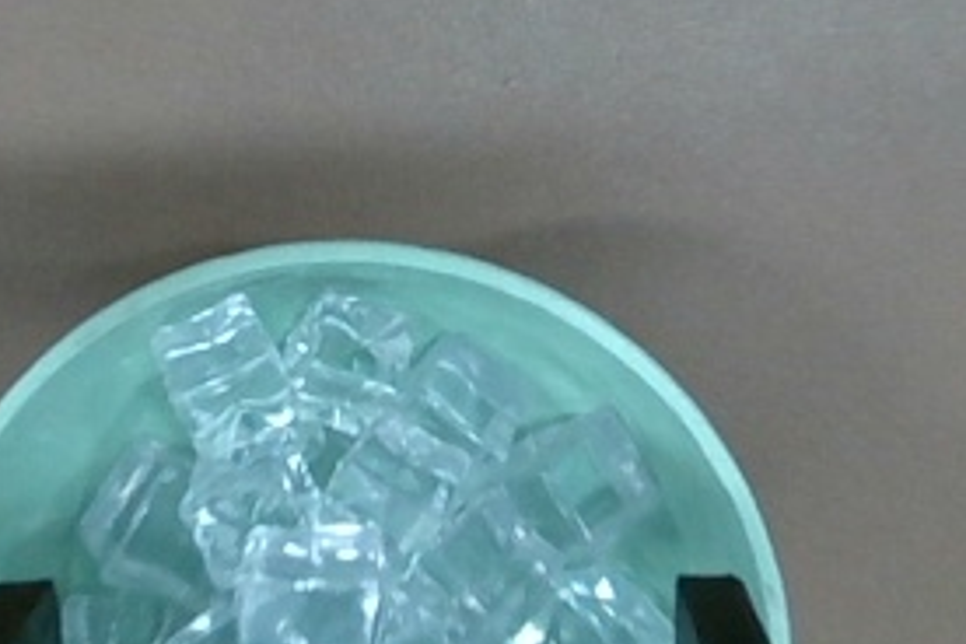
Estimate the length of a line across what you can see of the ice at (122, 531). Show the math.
True span ≈ 1.7 cm
Edges: (83, 537), (180, 523)
Apparent span = sqrt((180 - 83)^2 + (537 - 523)^2) = 98 px
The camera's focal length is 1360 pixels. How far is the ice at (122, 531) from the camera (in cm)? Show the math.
Distance = focal length * true span / apparent span = 1360 * 1.7 / 98 = 23.6 cm
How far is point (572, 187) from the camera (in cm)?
25.4
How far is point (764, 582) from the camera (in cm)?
20.4
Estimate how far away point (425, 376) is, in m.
0.22
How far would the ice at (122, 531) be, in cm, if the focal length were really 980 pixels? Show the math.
Distance = focal length * true span / apparent span = 980 * 1.7 / 98 = 17.0 cm
